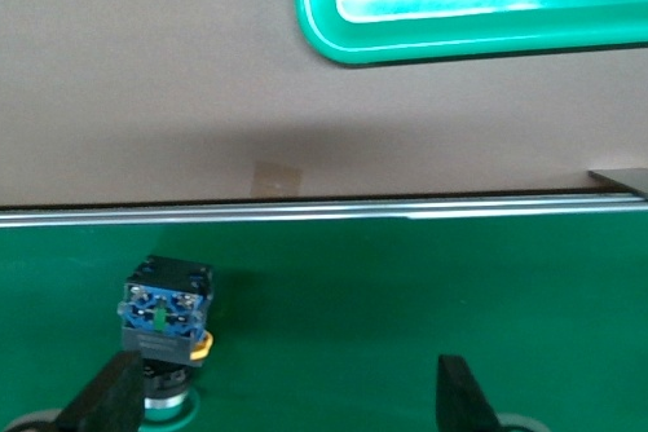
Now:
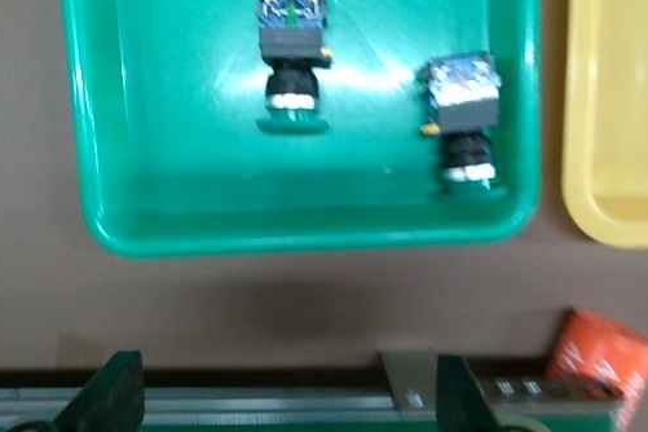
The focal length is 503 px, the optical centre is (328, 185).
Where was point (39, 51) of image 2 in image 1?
out of view
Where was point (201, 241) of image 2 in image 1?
[423, 41]
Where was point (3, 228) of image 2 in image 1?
[196, 46]
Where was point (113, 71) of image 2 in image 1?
out of view
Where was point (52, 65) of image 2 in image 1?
out of view
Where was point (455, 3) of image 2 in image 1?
out of view
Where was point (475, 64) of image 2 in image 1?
out of view
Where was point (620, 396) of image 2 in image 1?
out of view
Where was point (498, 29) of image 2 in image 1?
out of view
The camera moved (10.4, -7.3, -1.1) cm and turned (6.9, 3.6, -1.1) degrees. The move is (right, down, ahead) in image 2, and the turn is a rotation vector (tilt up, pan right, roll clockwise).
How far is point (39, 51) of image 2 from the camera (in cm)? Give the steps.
In image 1: out of view, so can't triangulate
Estimated depth ≈ 28.8 cm
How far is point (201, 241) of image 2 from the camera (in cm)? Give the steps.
In image 1: (423, 41)
Lens distortion: small
Corrected for the turn = (423, 41) rotated by (-6.9, -3.6, 1.1) degrees = (391, 107)
Parallax in x = 391 - 201 = 190 px
Pixels from centre = 391 - 328 = 63 px
Depth = (focal length * move right - pixels from centre * move ahead) / parallax = (503 * 10.4 - 63 * (-1.1)) / 190 = (5231.2 - (-69.3)) / 190 = 5300.5 / 190 = 27.9 cm
